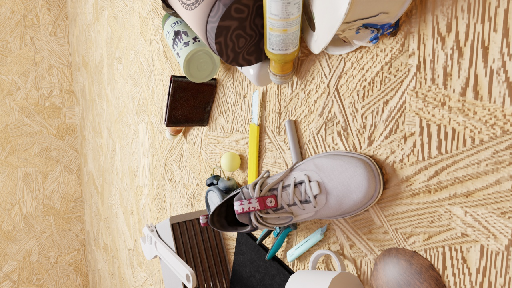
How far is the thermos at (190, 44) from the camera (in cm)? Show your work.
Edge pixels: (162, 19), (215, 75)
Actual span parallel to the image plane ≈ 16.4 cm
Span in the image = sqrt((215 - 162)^2 + (75 - 19)^2) = 77 px
Focal length ≈ 370 px
Distance from the camera = focal length * actual span / span in the image = 370 * 16.4 / 77 = 78.8 cm
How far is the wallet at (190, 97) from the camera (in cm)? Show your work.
Edge pixels: (167, 100), (214, 100)
Actual span parallel to the image plane ≈ 10.1 cm
Span in the image = 214 - 167 = 47 px
Distance from the camera = focal length * actual span / span in the image = 370 * 10.1 / 47 = 79.5 cm
